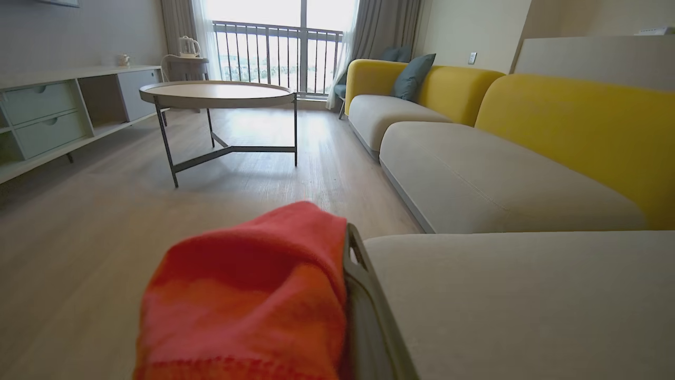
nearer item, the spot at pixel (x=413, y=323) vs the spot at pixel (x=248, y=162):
the spot at pixel (x=413, y=323)
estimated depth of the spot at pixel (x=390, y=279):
0.40 m
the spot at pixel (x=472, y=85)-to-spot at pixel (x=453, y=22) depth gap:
0.84 m
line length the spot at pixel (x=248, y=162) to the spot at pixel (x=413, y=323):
1.62 m
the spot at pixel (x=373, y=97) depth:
2.41 m
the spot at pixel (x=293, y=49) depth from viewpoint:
3.60 m
